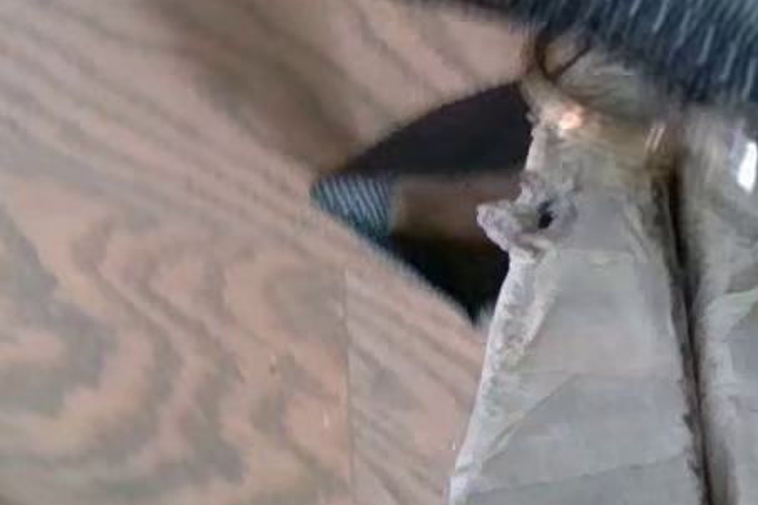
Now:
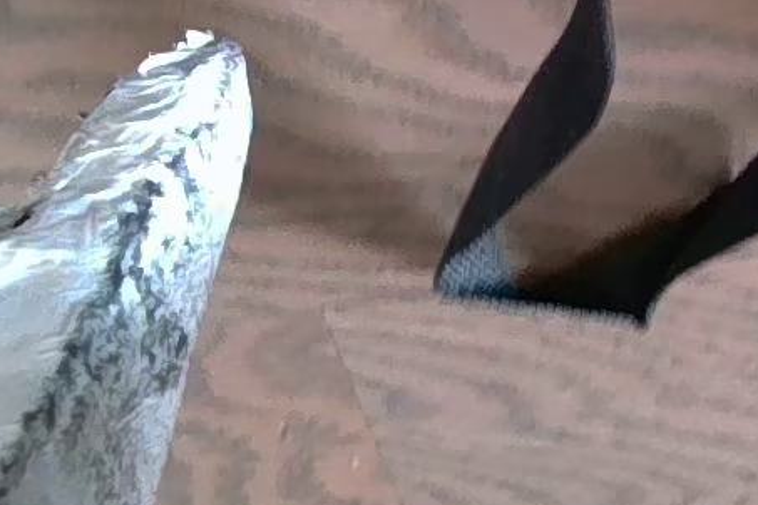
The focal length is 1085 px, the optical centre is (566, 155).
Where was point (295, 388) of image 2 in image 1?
[296, 331]
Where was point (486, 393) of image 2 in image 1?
[466, 410]
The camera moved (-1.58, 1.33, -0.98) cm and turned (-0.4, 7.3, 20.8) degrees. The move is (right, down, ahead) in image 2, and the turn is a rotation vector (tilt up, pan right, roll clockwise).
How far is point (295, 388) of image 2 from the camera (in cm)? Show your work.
Same point in image 1: (296, 331)
Lens distortion: small
With the camera's turn undone = (296, 331) rotated by (0.4, -7.3, -20.8) degrees = (230, 442)
Disparity in x = 230 - 295 = -65 px
Pixels from centre = 230 - 566 = -336 px
Depth = (focal length · move right - pixels from centre · move ahead) / disparity = (1085 · (-1.58) - (-336) · (-0.98)) / (-65) = (-1714.3 - 329.28) / (-65) = -2043.58 / (-65) = 31.4 cm
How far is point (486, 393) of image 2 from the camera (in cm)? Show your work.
Same point in image 1: (466, 410)
Lens distortion: small
With the camera's turn undone = (466, 410) rotated by (0.4, -7.3, -20.8) degrees = (426, 450)
Disparity in x = 426 - 486 = -60 px
Pixels from centre = 426 - 566 = -140 px
Depth = (focal length · move right - pixels from centre · move ahead) / disparity = (1085 · (-1.58) - (-140) · (-0.98)) / (-60) = (-1714.3 - 137.2) / (-60) = -1851.5 / (-60) = 30.9 cm
